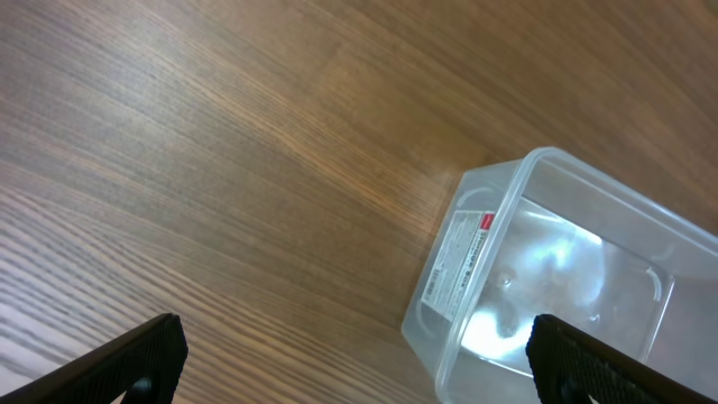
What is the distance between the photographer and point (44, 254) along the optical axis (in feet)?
0.83

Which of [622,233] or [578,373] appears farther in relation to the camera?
[622,233]

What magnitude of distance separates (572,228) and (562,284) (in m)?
0.06

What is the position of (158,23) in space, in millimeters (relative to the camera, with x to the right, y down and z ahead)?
(-148, -133, 267)

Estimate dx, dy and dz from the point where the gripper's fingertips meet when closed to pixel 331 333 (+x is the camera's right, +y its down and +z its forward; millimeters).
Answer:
(-23, 77, 213)

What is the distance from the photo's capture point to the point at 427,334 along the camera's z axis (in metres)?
0.27

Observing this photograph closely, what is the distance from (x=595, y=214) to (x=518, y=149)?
107 millimetres

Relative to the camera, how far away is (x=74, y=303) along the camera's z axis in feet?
0.85

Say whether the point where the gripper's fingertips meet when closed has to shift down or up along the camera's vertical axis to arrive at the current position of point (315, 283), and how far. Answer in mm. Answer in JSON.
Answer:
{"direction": "down", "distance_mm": 33}

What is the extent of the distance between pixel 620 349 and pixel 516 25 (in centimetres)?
35.6

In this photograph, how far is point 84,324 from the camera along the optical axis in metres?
0.26

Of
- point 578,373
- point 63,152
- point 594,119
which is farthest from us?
point 594,119

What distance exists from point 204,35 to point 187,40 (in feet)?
0.04

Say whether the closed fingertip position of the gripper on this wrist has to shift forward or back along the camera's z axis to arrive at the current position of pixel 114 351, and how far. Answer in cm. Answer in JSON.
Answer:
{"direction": "back", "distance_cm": 2.5}

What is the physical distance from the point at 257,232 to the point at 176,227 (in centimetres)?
5.9

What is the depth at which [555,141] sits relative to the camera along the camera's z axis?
357mm

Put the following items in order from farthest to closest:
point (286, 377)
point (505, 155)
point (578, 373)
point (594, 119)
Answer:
point (594, 119) → point (505, 155) → point (286, 377) → point (578, 373)

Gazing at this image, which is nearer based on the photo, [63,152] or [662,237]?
[63,152]

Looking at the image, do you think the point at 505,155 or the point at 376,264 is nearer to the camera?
the point at 376,264

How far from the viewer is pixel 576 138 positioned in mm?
363

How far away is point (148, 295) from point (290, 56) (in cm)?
21.4

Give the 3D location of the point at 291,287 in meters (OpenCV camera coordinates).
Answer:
(-0.056, 0.069, 0.298)

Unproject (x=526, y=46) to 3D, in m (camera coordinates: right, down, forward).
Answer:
(0.160, -0.150, 0.345)

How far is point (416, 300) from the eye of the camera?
31.7cm

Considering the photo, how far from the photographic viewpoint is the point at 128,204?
26.6 centimetres

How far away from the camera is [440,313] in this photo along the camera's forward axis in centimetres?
26.1

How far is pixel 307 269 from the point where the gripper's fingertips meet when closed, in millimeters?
211
